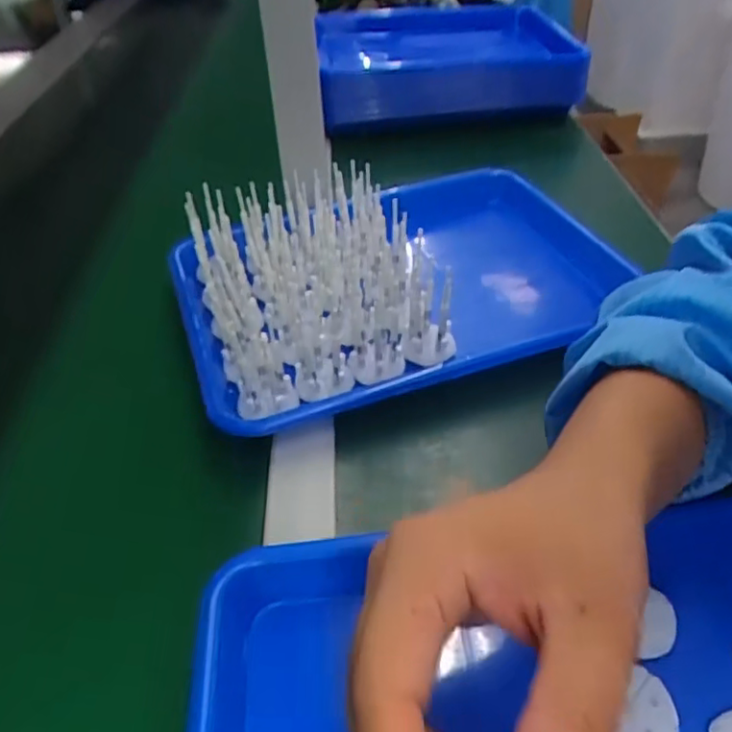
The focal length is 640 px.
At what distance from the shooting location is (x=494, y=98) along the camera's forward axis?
722 mm

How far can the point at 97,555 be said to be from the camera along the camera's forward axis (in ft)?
2.70

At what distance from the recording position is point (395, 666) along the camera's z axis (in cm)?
18.0

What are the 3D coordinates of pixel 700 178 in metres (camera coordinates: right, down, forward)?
(1.101, -0.618, 2.120)

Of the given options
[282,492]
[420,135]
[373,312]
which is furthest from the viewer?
[420,135]

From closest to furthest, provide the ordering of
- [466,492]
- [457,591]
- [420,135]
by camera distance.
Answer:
[457,591] → [466,492] → [420,135]

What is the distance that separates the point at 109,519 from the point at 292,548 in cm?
61.0

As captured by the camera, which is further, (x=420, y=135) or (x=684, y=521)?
(x=420, y=135)

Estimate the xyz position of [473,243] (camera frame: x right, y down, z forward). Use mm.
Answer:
(97, -111, 584)

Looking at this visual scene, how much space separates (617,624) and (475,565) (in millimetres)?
42

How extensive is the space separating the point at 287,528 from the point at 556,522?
0.828 ft

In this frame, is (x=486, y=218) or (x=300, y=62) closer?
(x=486, y=218)

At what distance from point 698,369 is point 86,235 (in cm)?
147.4

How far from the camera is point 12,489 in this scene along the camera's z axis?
2.593 ft

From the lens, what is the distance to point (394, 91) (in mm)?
771

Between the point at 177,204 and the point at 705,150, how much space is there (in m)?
1.70

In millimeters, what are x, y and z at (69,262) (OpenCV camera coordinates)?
(-694, -242, 1509)

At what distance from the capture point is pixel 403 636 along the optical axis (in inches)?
7.21

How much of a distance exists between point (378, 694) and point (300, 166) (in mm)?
1078

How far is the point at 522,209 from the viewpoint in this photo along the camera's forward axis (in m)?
0.60

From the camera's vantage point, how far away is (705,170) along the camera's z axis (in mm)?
2137

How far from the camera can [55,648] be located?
746mm

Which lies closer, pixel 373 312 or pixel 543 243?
pixel 373 312
